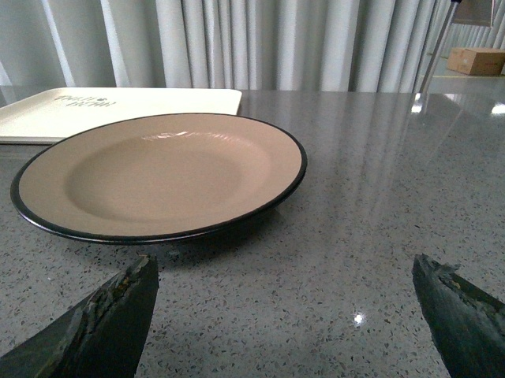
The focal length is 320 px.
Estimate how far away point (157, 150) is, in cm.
33.0
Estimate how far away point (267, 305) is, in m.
0.19
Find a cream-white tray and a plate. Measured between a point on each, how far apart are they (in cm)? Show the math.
Cream-white tray: pixel (51, 116), depth ≈ 50.9 cm
Plate: pixel (155, 179), depth ≈ 29.2 cm
Gap in the image plane ≈ 26.3 cm
Depth gap = 50.9 - 29.2 = 21.7 cm
Distance = √(gap in the image plane² + depth gap²) = √(26.3² + 21.7²) = 34.1 cm
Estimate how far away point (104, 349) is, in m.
0.07
